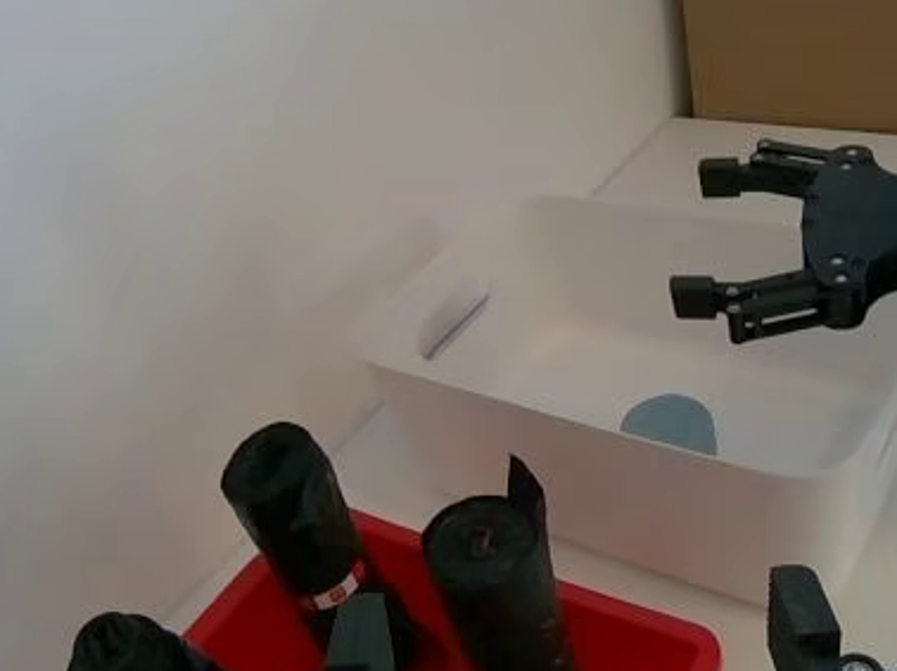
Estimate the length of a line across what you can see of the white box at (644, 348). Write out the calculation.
Real size ≈ 21.7 cm
Edges: (578, 541), (690, 215)
Size in pixels = √((690 − 578)² + (541 − 215)²) = 345 px
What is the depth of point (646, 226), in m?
0.616
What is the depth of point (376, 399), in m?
0.671
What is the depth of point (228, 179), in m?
0.531
